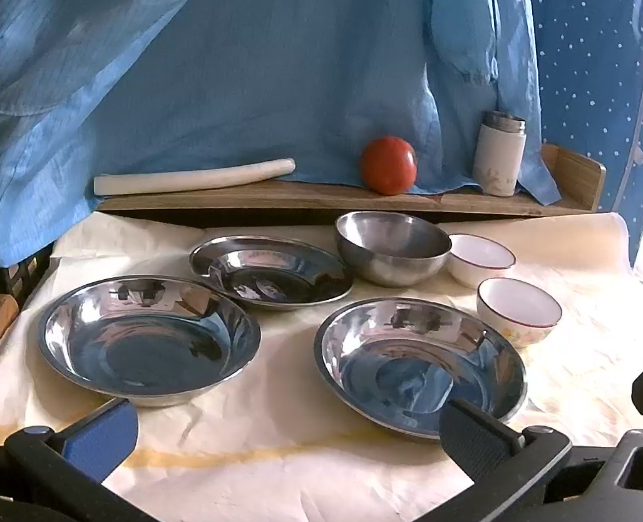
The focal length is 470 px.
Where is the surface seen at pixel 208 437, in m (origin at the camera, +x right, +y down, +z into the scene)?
(-0.070, 0.110, 0.274)

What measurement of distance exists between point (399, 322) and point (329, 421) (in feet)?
0.42

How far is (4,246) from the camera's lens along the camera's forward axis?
31.8 cm

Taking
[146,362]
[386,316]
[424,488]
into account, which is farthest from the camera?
[386,316]

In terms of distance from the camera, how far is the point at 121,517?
0.202 feet

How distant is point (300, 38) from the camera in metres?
0.51

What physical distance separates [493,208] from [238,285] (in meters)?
0.35

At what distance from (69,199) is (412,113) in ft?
1.35

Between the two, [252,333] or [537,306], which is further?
[537,306]

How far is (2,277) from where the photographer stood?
32.8cm

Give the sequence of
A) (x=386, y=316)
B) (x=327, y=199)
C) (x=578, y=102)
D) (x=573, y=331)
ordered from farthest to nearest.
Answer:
(x=578, y=102) → (x=327, y=199) → (x=573, y=331) → (x=386, y=316)

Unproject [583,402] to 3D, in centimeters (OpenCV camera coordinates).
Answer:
(22.3, 11.5, 33.8)

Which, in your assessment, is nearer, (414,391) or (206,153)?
(414,391)

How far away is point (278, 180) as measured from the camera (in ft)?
1.85

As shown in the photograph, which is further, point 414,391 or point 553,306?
point 553,306

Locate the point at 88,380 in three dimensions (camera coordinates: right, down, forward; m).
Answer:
(-0.148, 0.075, 0.265)

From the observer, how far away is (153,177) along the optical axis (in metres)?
0.48

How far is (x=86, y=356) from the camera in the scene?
306 mm

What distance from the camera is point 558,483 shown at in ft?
0.26

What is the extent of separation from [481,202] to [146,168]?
16.44 inches

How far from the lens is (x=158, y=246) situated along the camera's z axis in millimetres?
509

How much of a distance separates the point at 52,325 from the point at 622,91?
2.794 ft

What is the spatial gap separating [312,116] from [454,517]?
0.54 m
